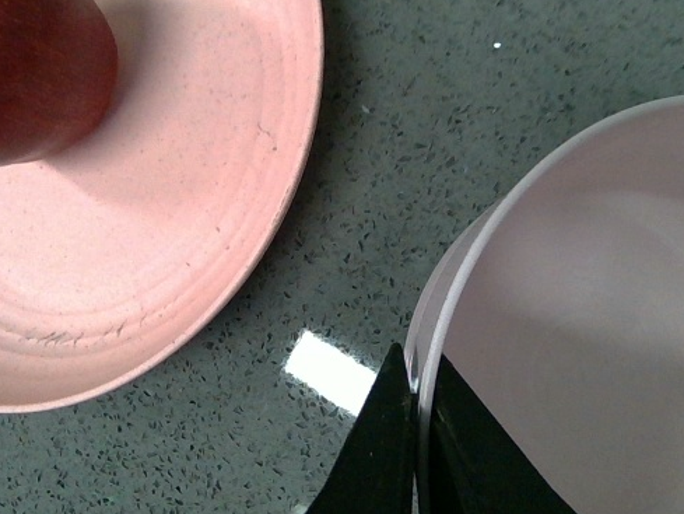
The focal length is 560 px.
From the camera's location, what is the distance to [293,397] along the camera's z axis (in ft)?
0.636

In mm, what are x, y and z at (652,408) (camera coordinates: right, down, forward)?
(82, 40, 146)

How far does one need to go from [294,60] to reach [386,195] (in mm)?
55

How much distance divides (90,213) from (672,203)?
7.60 inches

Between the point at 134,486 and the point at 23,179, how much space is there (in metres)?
0.126

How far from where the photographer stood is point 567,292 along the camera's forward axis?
0.473 feet

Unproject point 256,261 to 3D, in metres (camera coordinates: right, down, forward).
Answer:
(-0.026, 0.001, 0.169)

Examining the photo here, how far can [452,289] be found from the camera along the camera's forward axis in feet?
0.296

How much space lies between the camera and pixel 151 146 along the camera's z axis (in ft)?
0.683

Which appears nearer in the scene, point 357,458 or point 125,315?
point 357,458

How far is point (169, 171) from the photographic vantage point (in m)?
0.205

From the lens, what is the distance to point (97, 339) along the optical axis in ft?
0.670

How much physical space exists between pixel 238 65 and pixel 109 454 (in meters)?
0.151

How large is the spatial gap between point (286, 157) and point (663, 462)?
13.7 centimetres

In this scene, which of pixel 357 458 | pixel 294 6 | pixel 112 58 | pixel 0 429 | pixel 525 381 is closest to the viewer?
pixel 357 458

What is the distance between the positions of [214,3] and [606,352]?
17.8 centimetres

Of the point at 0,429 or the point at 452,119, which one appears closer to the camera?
the point at 452,119

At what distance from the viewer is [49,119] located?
0.587 ft

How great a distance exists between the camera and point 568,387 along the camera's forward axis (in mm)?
145

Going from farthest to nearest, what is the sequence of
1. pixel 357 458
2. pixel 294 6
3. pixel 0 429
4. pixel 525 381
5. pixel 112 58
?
pixel 0 429
pixel 112 58
pixel 294 6
pixel 525 381
pixel 357 458

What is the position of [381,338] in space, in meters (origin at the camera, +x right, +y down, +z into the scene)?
(0.013, 0.027, 0.186)

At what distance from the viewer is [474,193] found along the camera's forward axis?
180 mm

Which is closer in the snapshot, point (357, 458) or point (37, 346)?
point (357, 458)
